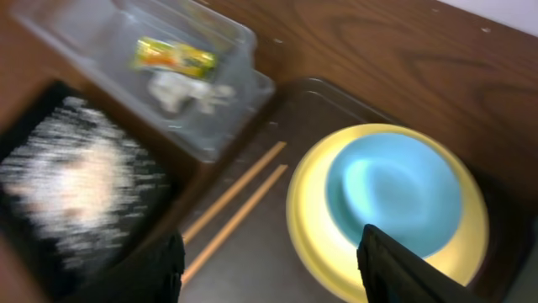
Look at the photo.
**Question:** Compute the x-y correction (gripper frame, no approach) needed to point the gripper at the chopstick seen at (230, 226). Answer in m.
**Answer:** left 0.042 metres, down 0.136 metres

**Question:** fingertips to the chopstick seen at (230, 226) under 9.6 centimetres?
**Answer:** nope

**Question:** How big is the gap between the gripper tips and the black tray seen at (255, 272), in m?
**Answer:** 0.219 metres

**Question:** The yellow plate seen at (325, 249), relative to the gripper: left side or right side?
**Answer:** right

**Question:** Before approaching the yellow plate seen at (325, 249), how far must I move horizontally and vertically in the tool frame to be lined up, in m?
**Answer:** right 0.061 metres, down 0.143 metres

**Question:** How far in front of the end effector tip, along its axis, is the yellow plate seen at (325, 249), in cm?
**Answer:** 14.6 centimetres

